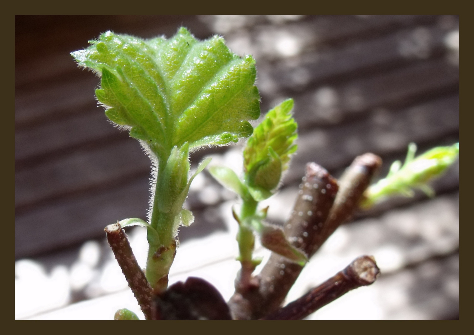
Physically, the young green leaf at (x=174, y=88) is about 2.9 cm in length.
A gripper closing on the green stem at (x=166, y=241) needs an opening of about 0.4 cm.
Measured end to end, the green stem at (x=166, y=241) is approximately 2.0 cm.
Of the young green leaf at (x=174, y=88) and the brown woody branch at (x=306, y=231), the one farther from the camera is the brown woody branch.
